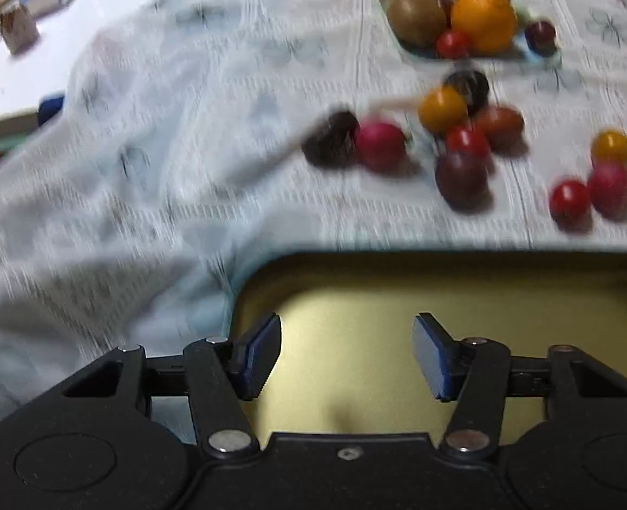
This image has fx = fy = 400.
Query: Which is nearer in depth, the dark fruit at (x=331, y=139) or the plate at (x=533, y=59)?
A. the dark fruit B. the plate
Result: A. the dark fruit
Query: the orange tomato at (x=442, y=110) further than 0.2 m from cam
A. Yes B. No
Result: A. Yes
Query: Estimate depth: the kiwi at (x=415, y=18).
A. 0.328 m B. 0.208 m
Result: A. 0.328 m
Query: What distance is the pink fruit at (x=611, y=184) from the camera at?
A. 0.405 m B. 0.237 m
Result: B. 0.237 m
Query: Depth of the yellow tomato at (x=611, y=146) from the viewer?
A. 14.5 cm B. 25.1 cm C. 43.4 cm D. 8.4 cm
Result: B. 25.1 cm
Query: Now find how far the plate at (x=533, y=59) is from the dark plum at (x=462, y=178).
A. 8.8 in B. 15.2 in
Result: A. 8.8 in
